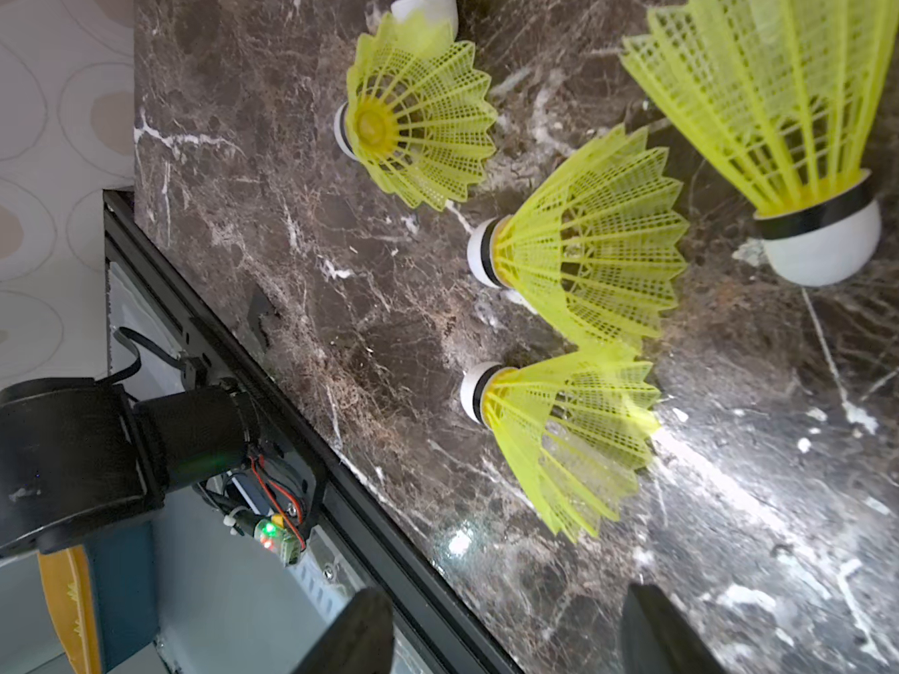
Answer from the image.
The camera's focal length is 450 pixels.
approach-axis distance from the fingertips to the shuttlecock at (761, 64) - 2.0 inches.
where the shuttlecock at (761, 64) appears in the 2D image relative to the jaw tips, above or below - Above.
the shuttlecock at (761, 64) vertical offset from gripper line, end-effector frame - 3.8 inches up.
